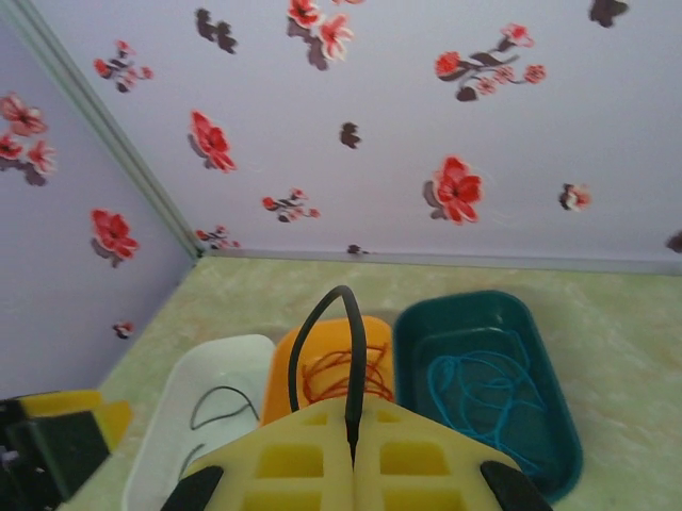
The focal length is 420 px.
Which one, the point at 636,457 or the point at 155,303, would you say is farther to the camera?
the point at 155,303

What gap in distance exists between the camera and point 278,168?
2.307 ft

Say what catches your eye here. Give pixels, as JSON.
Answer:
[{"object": "black cable", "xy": [359, 362]}]

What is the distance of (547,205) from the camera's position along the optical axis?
569 mm

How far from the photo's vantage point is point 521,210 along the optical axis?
58.7cm

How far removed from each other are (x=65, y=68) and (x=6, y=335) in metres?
0.448

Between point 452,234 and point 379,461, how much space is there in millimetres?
625

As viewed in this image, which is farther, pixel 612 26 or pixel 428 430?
pixel 612 26

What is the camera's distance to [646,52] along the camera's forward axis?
1.350 ft

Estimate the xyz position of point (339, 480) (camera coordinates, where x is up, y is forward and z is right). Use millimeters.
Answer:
(-33, 60, -1)

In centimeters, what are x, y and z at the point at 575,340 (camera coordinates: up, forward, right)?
(-10.2, 50.3, 28.3)

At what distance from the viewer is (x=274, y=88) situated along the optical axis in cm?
59.8

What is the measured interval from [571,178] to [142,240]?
78.1 centimetres

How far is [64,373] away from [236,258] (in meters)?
0.365

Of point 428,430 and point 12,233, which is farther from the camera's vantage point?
point 12,233

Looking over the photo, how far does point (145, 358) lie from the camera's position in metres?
0.723

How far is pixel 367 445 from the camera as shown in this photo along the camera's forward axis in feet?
0.228

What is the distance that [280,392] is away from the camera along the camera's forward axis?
528 millimetres
